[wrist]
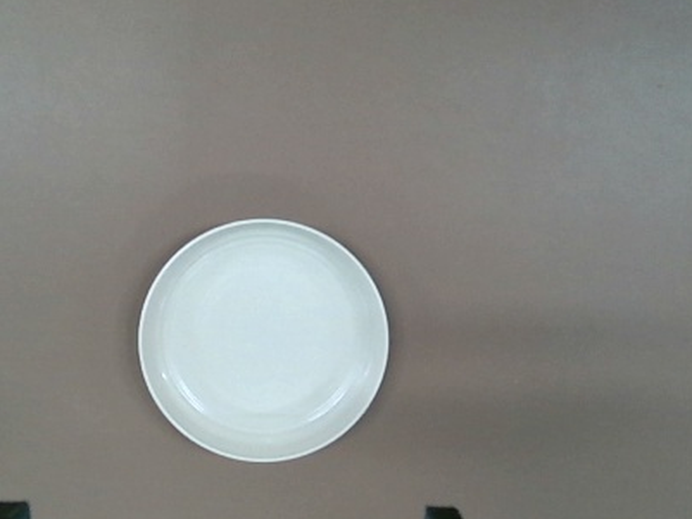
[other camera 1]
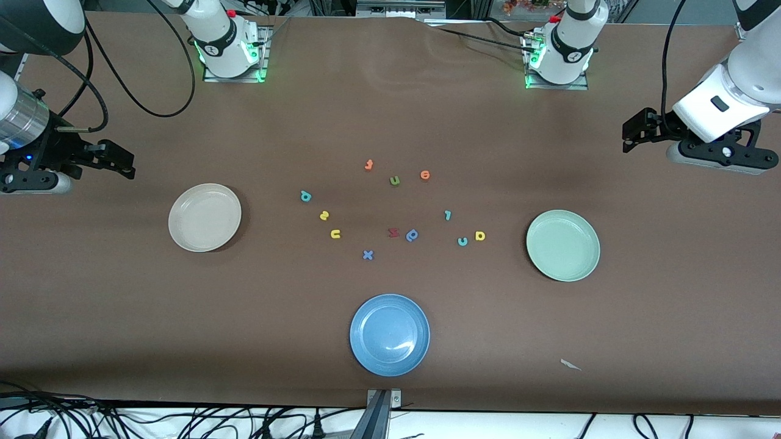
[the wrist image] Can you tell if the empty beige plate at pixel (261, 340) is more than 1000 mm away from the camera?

no

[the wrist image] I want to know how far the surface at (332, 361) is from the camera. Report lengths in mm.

551 mm

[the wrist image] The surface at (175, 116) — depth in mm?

516 mm

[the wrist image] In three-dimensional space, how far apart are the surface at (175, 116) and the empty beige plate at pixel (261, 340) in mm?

192 mm

